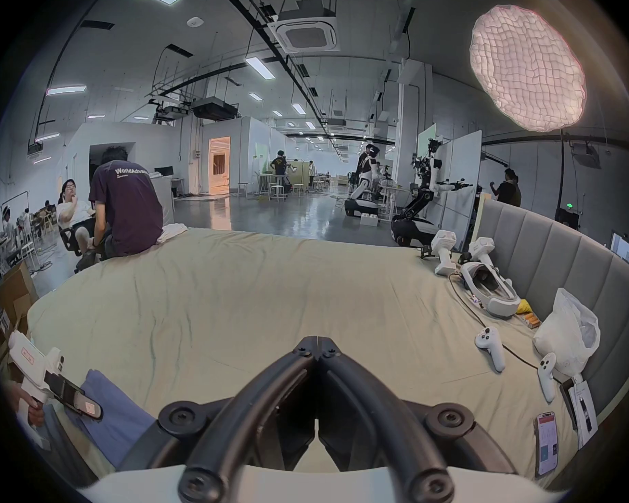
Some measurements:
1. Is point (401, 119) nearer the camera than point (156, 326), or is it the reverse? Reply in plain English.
Point (156, 326), by the look of it.
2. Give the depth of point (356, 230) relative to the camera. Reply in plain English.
Roughly 313 centimetres.
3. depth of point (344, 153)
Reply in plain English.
Roughly 645 centimetres.
